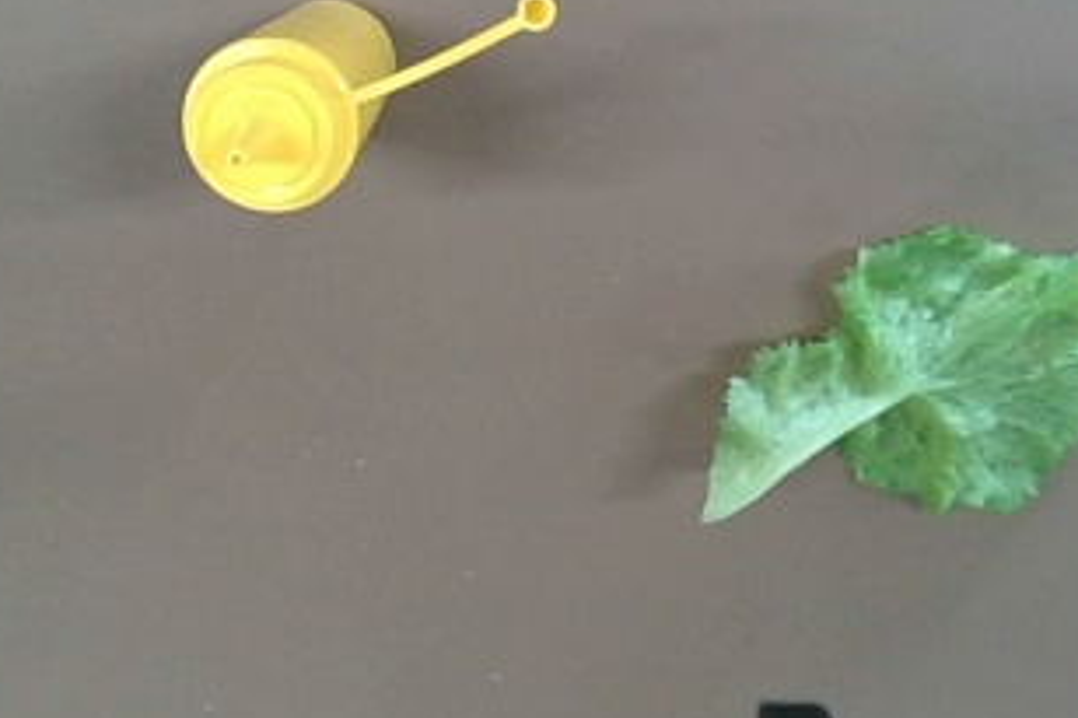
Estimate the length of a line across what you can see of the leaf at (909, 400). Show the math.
Real size: about 10.1 cm
Edge pixels: (904, 240), (913, 496)
Size in pixels = sqrt((913 - 904)^2 + (496 - 240)^2) = 256 px
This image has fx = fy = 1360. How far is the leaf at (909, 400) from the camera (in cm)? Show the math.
Distance = focal length * real size / size in pixels = 1360 * 10.1 / 256 = 53.7 cm
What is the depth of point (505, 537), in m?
0.543
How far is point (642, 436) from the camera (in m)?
0.531
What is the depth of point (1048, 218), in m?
0.506
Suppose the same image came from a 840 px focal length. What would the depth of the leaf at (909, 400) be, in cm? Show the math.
Distance = focal length * real size / size in pixels = 840 * 10.1 / 256 = 33.1 cm
